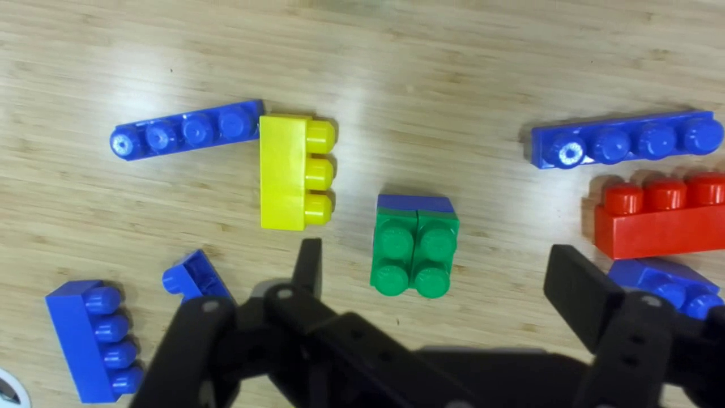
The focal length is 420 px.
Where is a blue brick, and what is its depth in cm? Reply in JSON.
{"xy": [222, 125], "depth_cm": 32.8}
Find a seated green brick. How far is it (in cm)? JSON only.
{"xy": [396, 222], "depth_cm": 31.1}
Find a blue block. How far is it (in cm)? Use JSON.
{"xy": [84, 302], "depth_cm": 39.6}
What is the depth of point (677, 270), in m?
0.353
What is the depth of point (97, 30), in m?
0.347
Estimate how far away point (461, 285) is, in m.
0.404
